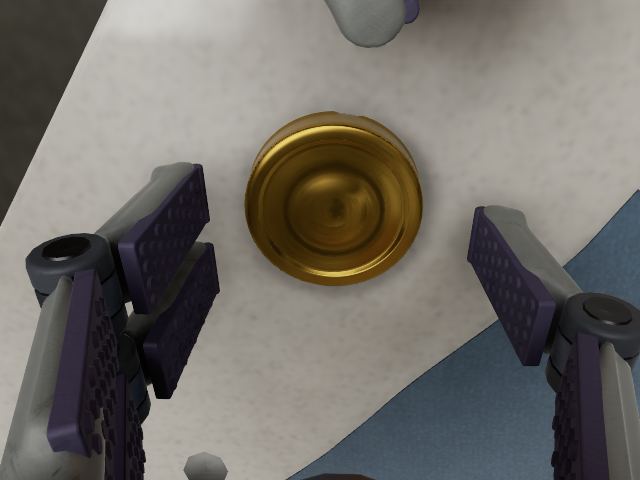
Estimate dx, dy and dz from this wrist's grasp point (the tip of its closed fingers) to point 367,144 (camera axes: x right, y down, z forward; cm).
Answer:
(0.9, -3.3, 1.1)

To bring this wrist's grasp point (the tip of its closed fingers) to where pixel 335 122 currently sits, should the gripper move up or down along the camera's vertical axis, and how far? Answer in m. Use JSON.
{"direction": "up", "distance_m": 0.040}

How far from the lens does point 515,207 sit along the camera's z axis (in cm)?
16.7

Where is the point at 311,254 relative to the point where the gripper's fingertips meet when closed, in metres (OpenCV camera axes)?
(-0.009, 0.001, 0.032)

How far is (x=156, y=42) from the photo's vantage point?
14.5cm

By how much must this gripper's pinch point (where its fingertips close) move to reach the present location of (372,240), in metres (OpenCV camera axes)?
(0.012, -0.004, 0.028)

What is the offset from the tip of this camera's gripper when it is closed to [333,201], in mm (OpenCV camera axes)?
(-1, -17, 21)

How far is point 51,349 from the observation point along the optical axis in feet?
0.220

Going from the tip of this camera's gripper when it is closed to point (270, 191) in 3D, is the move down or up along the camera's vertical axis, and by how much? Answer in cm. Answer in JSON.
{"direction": "up", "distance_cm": 2.0}

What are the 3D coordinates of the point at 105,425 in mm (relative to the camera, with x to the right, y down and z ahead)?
(-30, 26, 67)

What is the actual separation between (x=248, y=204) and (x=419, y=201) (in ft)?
0.183

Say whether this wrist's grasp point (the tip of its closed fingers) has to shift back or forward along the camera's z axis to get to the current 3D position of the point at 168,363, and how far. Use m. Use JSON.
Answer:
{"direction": "back", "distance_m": 0.021}

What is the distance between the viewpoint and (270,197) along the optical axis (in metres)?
0.154

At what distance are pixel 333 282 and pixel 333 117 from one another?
0.057 metres

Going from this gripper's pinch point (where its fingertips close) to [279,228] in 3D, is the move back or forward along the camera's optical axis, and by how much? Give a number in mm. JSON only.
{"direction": "forward", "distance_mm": 27}

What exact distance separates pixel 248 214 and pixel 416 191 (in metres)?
0.055

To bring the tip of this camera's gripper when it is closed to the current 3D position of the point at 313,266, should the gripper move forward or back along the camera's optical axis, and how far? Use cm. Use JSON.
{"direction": "forward", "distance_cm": 3.4}

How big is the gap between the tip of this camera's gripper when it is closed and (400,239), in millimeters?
34

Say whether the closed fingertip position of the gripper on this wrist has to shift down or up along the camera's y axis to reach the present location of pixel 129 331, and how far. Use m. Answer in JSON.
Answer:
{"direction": "down", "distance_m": 0.017}

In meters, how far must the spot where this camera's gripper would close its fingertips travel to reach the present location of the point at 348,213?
0.026
